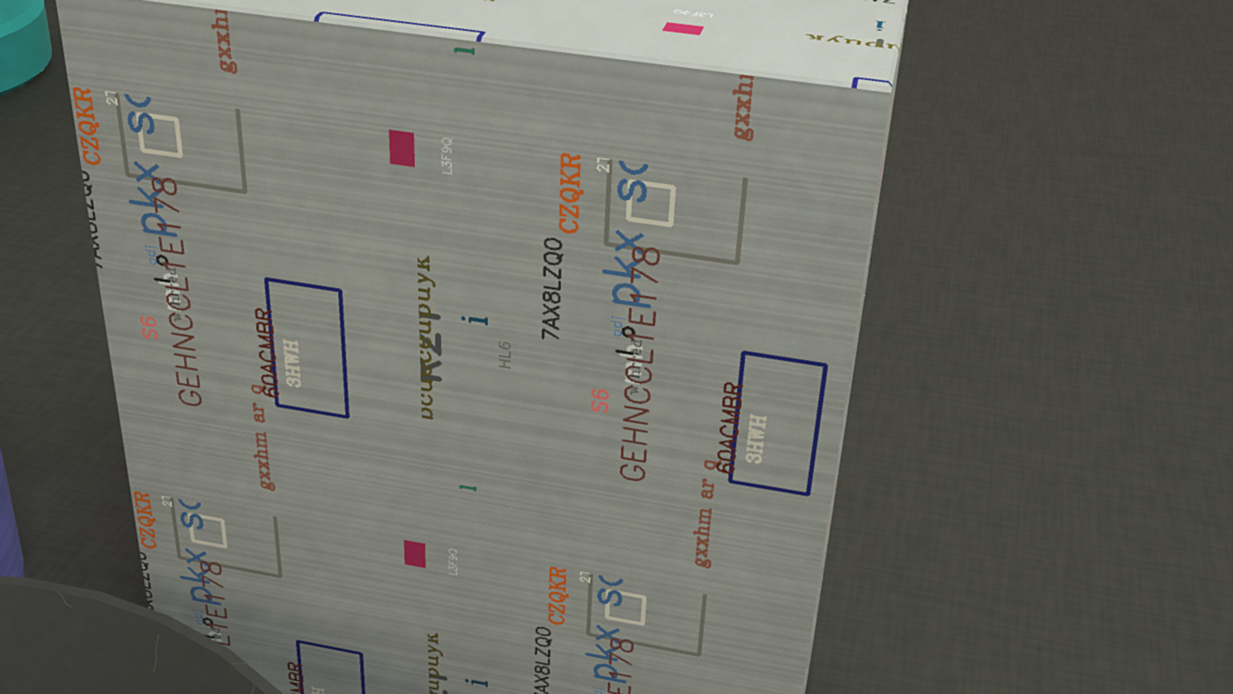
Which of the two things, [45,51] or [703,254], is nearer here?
[703,254]

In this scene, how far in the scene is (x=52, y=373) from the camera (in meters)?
0.557

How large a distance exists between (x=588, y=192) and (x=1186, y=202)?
0.495 metres

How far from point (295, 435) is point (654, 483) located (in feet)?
0.288

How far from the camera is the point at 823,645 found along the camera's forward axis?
0.452m

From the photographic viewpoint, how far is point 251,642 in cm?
40.6

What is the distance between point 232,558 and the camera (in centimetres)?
39.2

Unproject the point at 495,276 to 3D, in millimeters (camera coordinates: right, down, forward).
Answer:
(-26, -15, 331)

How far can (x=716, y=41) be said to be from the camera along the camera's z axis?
12.11 inches

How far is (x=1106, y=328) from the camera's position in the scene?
2.030 feet

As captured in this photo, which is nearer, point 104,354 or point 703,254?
point 703,254

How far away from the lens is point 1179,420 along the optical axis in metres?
0.564

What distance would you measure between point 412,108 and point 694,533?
0.117m

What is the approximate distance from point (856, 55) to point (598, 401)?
9.5cm

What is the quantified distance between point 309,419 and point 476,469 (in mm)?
42

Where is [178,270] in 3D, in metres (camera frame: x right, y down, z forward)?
(-0.100, -0.017, 0.349)

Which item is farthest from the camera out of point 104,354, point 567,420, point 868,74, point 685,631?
point 104,354

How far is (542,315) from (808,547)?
0.268 feet

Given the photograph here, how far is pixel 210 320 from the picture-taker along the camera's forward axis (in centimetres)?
35.4

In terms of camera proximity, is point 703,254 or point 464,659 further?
point 464,659

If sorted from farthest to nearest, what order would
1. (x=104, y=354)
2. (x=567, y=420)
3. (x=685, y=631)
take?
(x=104, y=354)
(x=685, y=631)
(x=567, y=420)

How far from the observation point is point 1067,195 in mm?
725

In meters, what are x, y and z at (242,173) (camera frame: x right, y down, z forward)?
(-0.081, -0.038, 0.332)
